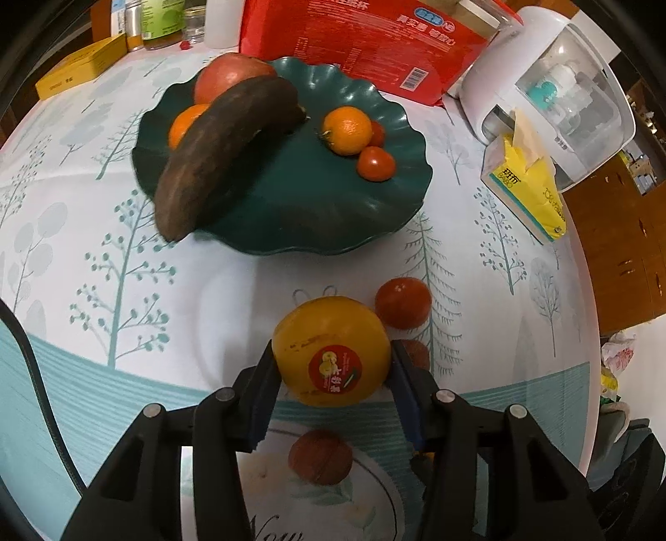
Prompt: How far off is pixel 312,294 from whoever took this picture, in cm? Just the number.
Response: 15.4

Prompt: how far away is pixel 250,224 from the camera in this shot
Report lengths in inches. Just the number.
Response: 5.6

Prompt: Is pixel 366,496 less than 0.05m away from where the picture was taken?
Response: No

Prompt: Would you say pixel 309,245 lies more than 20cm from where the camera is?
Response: No

